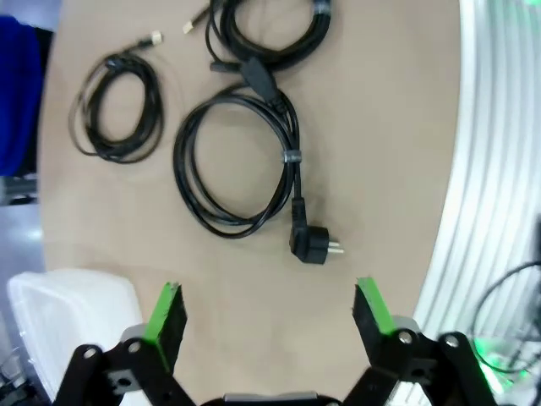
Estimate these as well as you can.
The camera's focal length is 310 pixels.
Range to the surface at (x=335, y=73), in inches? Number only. 11.1
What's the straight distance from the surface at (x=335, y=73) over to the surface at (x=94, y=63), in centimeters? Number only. 33.7
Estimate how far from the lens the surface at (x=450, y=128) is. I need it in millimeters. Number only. 261
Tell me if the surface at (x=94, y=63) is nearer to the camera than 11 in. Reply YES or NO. NO
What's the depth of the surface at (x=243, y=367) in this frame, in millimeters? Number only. 374
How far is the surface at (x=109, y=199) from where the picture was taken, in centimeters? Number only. 38.5
